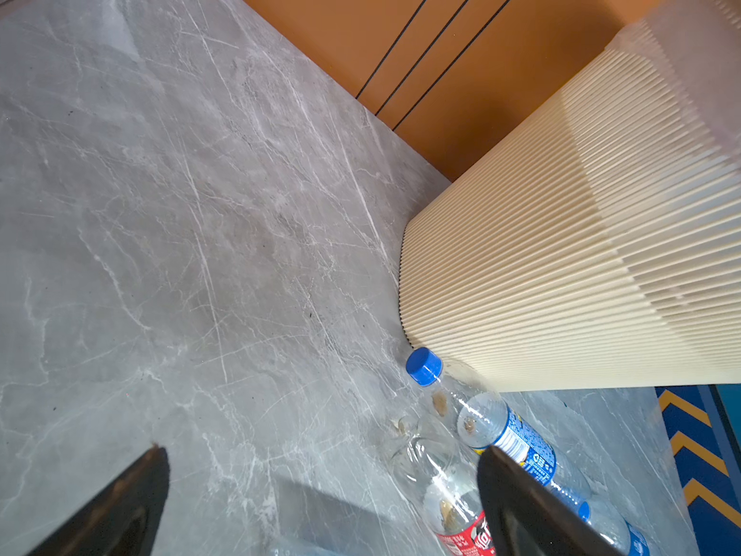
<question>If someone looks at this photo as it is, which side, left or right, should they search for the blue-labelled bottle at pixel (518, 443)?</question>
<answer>right</answer>
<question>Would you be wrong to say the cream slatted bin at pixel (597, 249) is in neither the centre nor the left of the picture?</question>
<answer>no</answer>
